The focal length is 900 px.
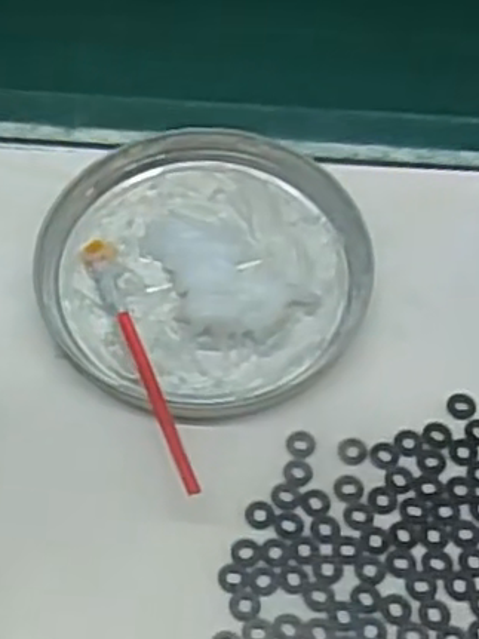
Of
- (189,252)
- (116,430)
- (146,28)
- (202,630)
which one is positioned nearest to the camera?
(202,630)

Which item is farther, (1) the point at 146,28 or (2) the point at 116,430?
(1) the point at 146,28

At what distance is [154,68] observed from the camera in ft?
3.510

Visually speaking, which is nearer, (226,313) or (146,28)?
(226,313)

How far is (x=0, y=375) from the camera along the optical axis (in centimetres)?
34.4

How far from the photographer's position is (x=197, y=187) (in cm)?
39.5

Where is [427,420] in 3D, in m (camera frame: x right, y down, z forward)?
(0.070, 0.038, 0.338)

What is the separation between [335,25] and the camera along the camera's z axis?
1052mm

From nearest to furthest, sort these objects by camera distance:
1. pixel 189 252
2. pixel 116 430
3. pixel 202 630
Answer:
1. pixel 202 630
2. pixel 116 430
3. pixel 189 252

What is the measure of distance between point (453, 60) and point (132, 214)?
73.5cm

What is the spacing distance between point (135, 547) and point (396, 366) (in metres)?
0.121

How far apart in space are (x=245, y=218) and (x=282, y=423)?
0.315 ft

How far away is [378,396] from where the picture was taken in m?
0.343

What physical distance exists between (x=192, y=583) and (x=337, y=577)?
0.163ft

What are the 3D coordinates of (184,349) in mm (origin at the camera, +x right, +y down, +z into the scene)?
(-22, 12, 353)

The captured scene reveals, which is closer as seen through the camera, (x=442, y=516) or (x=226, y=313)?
(x=442, y=516)

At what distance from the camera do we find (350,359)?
0.351 meters

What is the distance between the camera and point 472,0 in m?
1.001

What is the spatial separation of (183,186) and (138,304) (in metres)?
0.062

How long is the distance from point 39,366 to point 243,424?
0.083 metres

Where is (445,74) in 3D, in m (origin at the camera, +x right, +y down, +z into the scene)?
(0.221, -0.261, 1.036)

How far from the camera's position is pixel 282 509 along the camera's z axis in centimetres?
31.7

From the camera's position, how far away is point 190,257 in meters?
0.369
